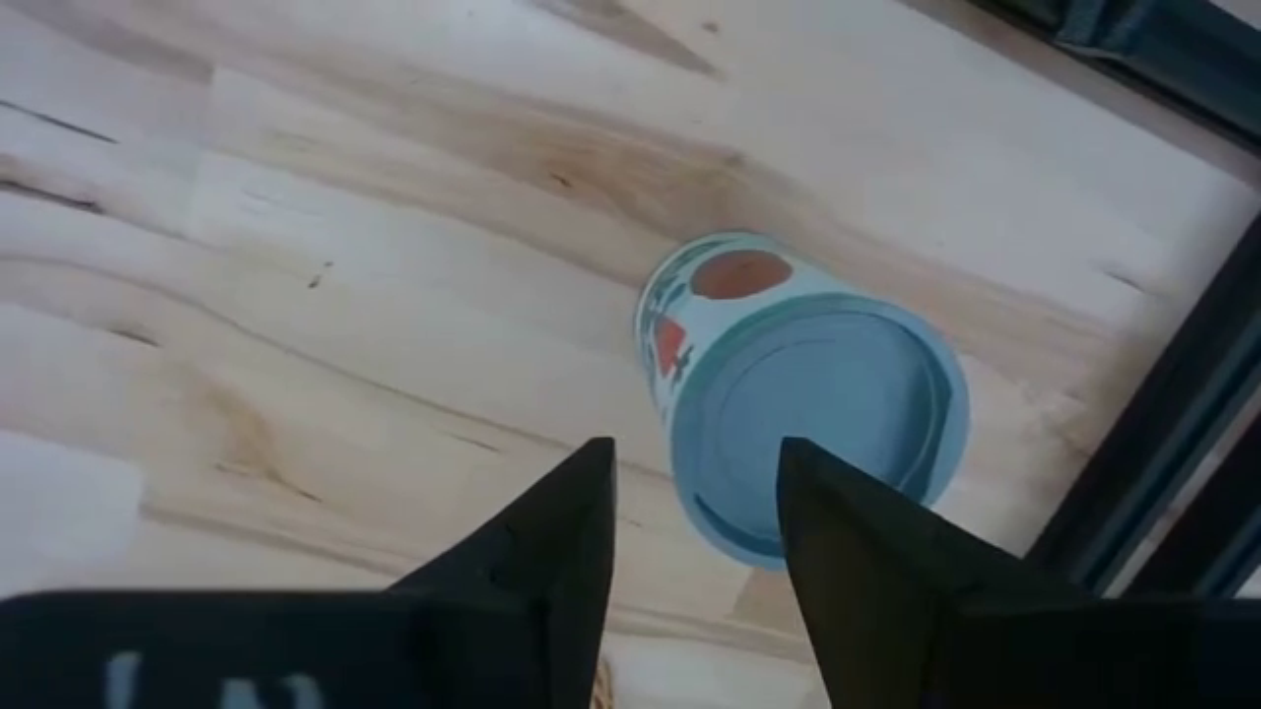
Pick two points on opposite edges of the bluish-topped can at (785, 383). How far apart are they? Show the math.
True size ~ 5.7 cm
Edges: (668, 434), (925, 323)
Size in the image = sqrt((925 - 668)**2 + (434 - 323)**2) = 280 px
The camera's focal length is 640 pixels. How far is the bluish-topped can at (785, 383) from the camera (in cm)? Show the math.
Distance from the camera = focal length * true size / size in the image = 640 * 5.7 / 280 = 13.0 cm
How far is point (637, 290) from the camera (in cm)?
20.3
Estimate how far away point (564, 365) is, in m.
0.210
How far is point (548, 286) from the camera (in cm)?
20.1
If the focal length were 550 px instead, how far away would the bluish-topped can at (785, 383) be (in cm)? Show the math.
Distance from the camera = focal length * true size / size in the image = 550 * 5.7 / 280 = 11.2 cm
